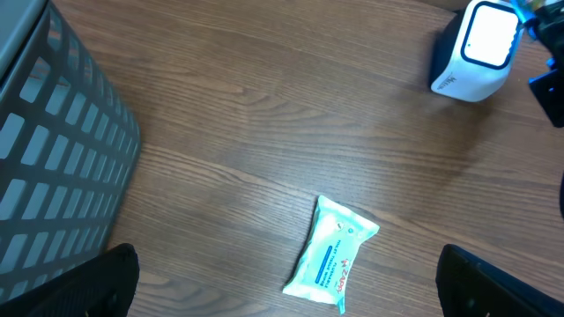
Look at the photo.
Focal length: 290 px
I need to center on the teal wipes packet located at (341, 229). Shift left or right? Right
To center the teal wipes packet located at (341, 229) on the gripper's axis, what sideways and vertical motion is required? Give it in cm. Right by 7.5 cm, then down by 17.3 cm
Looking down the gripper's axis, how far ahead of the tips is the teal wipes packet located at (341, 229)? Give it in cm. About 22.4 cm
